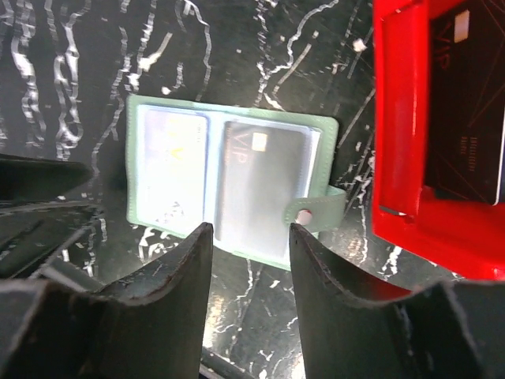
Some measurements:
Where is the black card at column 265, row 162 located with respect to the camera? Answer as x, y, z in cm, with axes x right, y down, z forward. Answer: (0.6, -2.0, 19.8)
